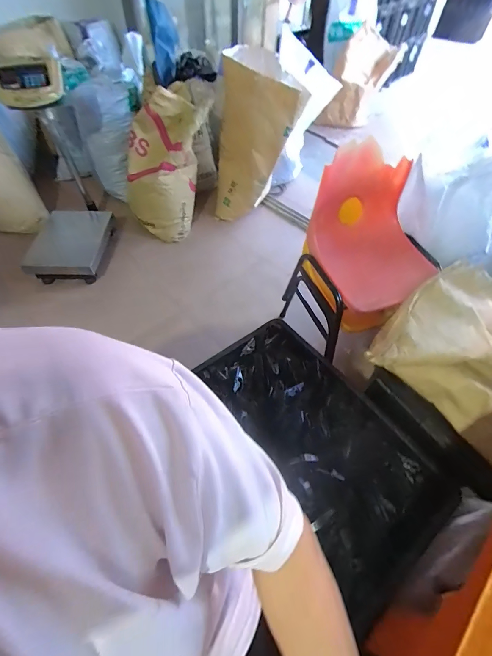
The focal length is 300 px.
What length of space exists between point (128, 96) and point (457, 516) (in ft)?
6.41

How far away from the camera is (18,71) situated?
1.09 m

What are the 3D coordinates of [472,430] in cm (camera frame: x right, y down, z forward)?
(52.2, 23.5, 69.9)

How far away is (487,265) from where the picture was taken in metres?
1.10

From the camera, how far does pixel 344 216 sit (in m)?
0.96

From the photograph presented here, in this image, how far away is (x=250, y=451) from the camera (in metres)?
0.26

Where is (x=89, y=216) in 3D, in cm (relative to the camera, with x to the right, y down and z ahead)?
(-80.0, -57.4, 155.7)

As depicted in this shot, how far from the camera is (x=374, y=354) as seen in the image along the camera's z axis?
737 millimetres

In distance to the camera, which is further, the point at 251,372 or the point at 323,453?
the point at 251,372

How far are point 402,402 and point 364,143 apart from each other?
0.69 meters

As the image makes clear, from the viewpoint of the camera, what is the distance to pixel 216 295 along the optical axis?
1588 millimetres

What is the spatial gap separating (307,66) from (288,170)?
20.87 inches

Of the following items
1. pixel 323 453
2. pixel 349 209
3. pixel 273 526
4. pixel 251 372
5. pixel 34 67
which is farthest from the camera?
pixel 34 67

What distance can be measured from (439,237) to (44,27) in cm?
199.3

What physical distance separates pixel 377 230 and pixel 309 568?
0.97 m

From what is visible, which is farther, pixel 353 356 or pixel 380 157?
pixel 353 356

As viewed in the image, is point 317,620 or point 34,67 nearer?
point 317,620

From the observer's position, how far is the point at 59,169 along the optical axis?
71.50 inches

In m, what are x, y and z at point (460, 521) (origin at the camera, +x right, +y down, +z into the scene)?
(0.436, 0.393, 0.618)

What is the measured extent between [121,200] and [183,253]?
0.53m

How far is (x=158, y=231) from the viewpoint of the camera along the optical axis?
1.58 metres

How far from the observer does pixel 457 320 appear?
78.6 cm

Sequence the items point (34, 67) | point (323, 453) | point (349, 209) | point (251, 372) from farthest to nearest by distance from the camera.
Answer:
point (34, 67), point (349, 209), point (251, 372), point (323, 453)
